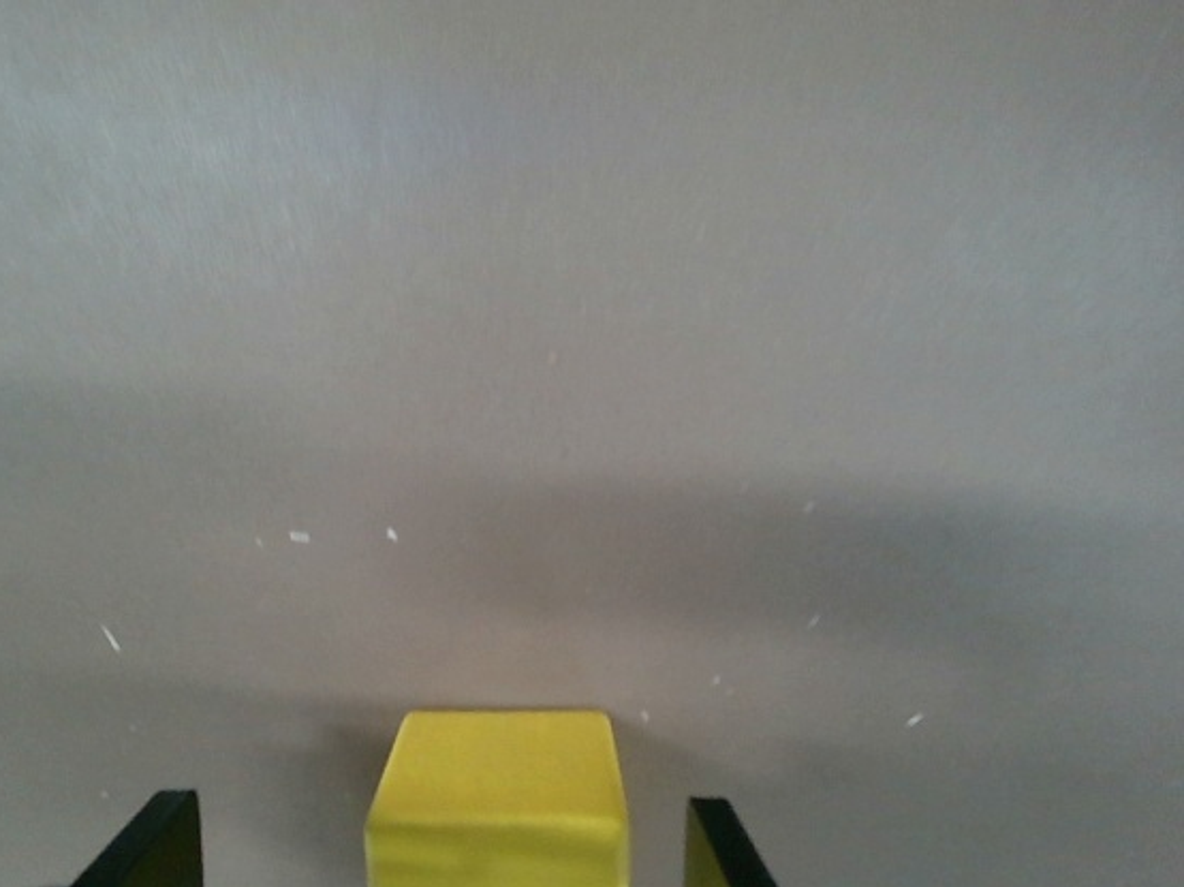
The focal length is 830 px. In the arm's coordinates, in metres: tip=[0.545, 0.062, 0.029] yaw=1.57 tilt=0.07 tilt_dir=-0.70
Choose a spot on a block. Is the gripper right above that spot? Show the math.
Block: pixel (501, 881)
Where the gripper would land: (451, 817)
Offset right in the picture ≈ 0.011 m
Offset up in the picture ≈ -0.005 m
Picture right, in the arm's axes = (cos(yaw), sin(yaw)) = (cos(1.57), sin(1.57)) = (0.001, 1.000)
Picture up, in the arm's axes = (-sin(yaw), cos(yaw)) = (-1.000, 0.001)
Move = offset right · picture right + offset up · picture up = 0.011 · (0.001, 1.000) + (-0.005) · (-1.000, 0.001) = (0.005, 0.011) m
New position = tip + move = (0.545, 0.062) + (0.005, 0.011) = (0.550, 0.073) m
Length of the move = √(0.005² + 0.011²) = 0.012 m
Lined up (within 0.02 m)? 0.012 < 0.02, so yes
